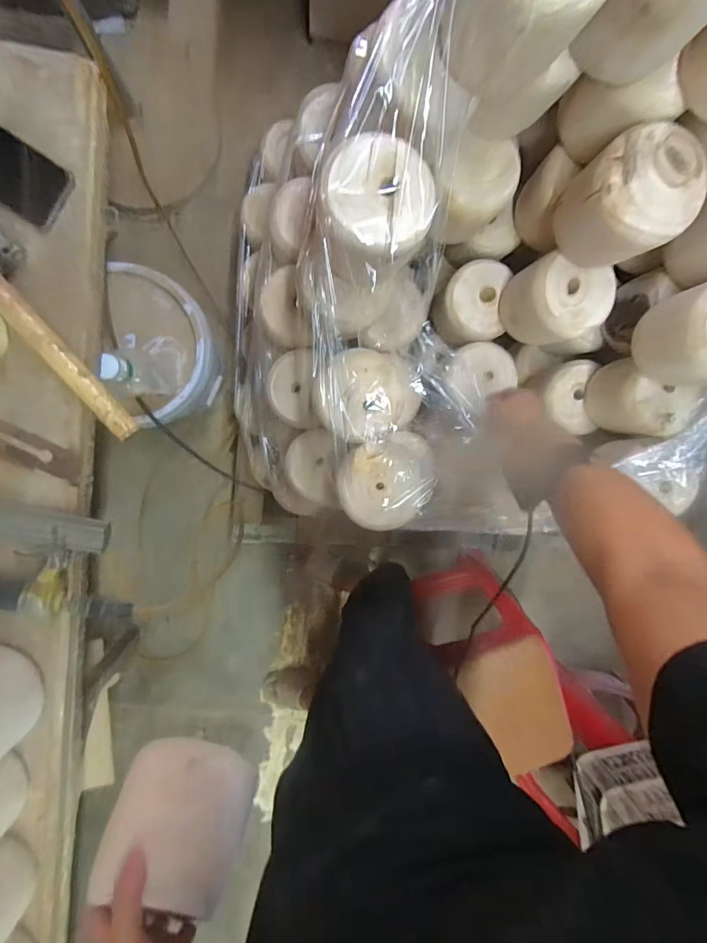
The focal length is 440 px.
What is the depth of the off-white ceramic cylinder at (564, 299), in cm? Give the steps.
Edges: (499, 299), (615, 299)
True size ≈ 18.9 cm
Size in the image = 615 - 499 = 116 px
Distance = focal length × true size / size in the image = 440 × 18.9 / 116 = 71.7 cm
